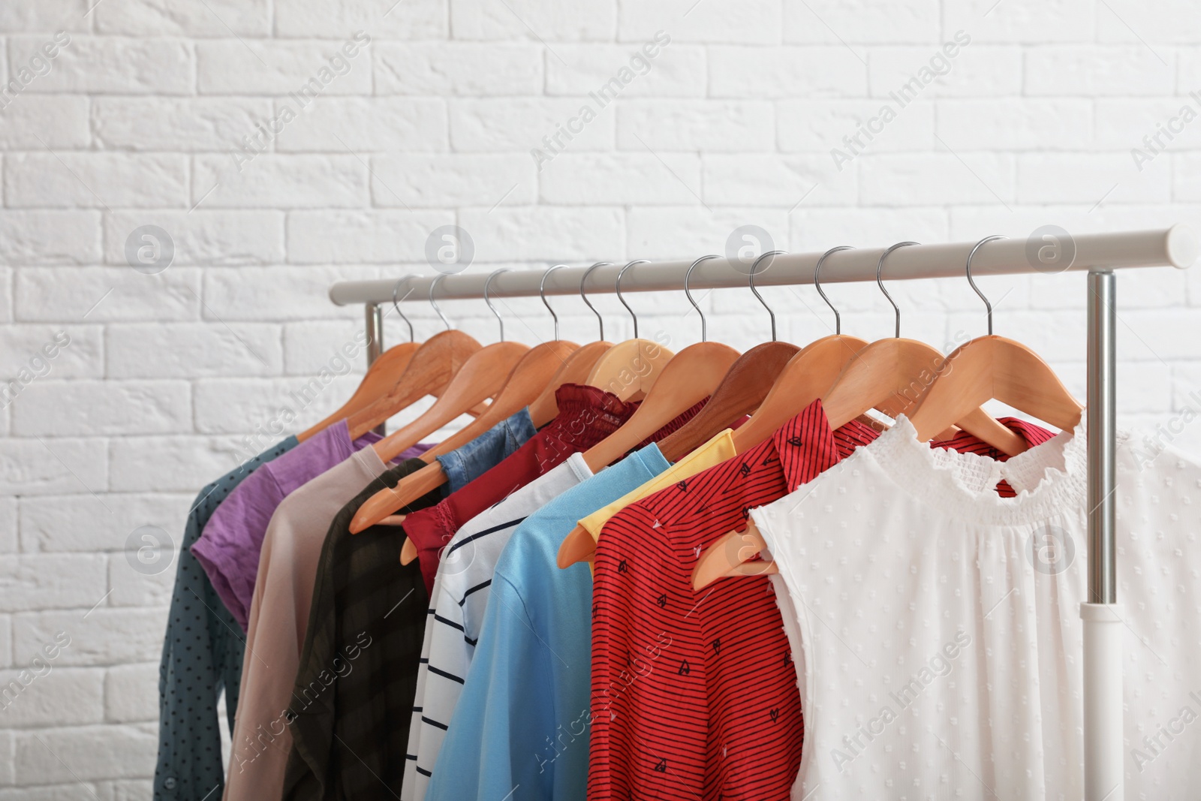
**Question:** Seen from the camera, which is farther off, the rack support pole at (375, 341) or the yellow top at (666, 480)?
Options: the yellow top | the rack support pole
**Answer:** the rack support pole

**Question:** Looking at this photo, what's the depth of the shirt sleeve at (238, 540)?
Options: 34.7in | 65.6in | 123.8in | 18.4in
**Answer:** 65.6in

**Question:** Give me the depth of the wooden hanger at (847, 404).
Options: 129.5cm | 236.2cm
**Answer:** 129.5cm

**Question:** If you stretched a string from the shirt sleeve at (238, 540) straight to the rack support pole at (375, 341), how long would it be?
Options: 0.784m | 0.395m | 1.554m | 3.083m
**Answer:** 0.395m

